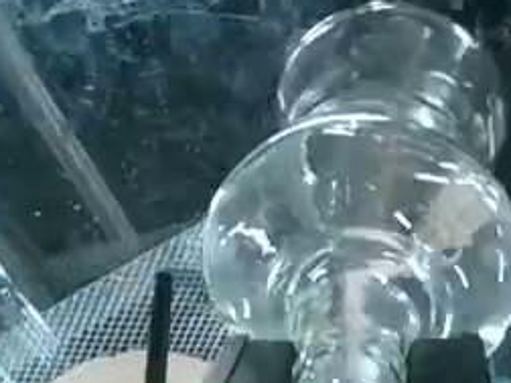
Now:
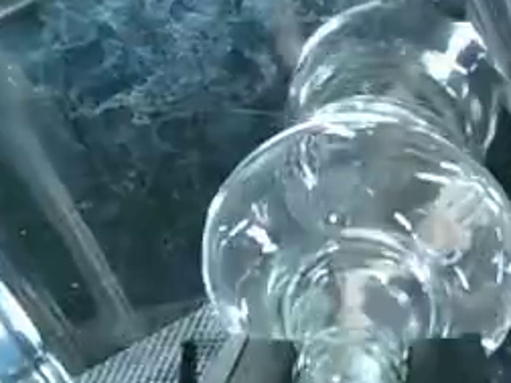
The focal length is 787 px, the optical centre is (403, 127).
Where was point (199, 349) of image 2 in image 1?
[175, 281]
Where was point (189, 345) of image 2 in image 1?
[163, 276]
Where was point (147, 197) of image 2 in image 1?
[108, 114]
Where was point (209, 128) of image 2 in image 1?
[173, 34]
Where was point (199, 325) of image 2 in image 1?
[174, 255]
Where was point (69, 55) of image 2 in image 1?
out of view
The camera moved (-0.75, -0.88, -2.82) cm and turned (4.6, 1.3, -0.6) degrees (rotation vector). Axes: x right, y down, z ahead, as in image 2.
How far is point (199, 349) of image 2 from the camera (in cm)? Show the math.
Match in image 1: (175, 281)
Lens distortion: small
Corrected for the turn = (175, 281) rotated by (-4.6, -1.3, 0.6) degrees = (149, 347)
Disparity in x = 149 - 199 = -50 px
Pixels from centre = 149 - 403 = -254 px
Depth = (focal length * move right - pixels from centre * move ahead) / disparity = (787 * (-0.75) - (-254) * (-2.82)) / (-50) = (-590.25 - 716.28) / (-50) = -1306.53 / (-50) = 26.1 cm
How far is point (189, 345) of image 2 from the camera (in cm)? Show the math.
Match in image 1: (163, 276)
Lens distortion: small
Corrected for the turn = (163, 276) rotated by (-4.6, -1.3, 0.6) degrees = (137, 341)
Disparity in x = 137 - 189 = -52 px
Pixels from centre = 137 - 403 = -266 px
Depth = (focal length * move right - pixels from centre * move ahead) / disparity = (787 * (-0.75) - (-266) * (-2.82)) / (-52) = (-590.25 - 750.12) / (-52) = -1340.37 / (-52) = 25.8 cm
